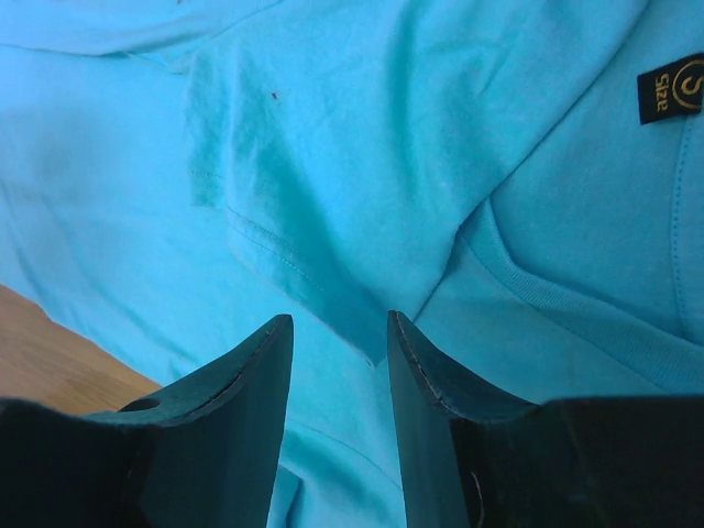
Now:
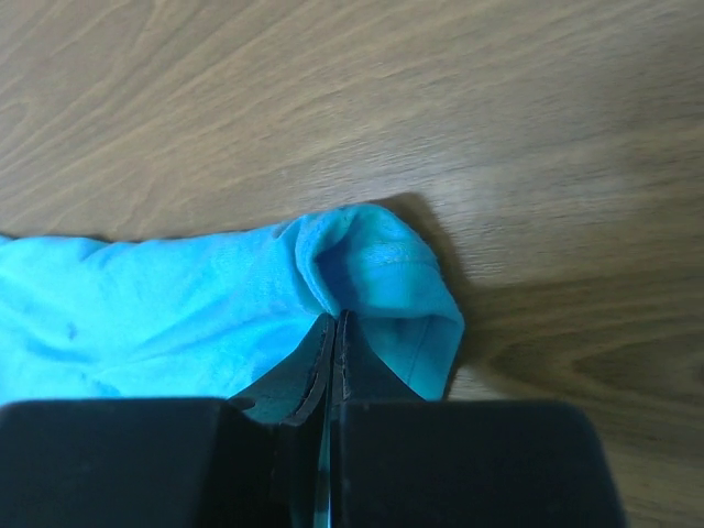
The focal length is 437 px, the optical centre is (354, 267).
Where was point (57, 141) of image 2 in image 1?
out of view
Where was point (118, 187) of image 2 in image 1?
out of view
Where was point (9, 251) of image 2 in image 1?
out of view
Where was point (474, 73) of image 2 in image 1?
out of view
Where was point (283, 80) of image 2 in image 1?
out of view
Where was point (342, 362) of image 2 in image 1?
on the gripper
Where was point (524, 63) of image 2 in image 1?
out of view
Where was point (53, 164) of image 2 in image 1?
out of view
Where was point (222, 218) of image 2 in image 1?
out of view
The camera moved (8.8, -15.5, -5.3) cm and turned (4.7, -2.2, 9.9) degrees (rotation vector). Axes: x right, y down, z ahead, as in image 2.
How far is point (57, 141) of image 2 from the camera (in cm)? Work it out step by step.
Match in image 1: out of view, so can't triangulate
Estimated depth: about 26.2 cm
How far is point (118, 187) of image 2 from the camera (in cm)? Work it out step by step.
Match in image 1: out of view, so can't triangulate
Estimated depth: about 23.5 cm
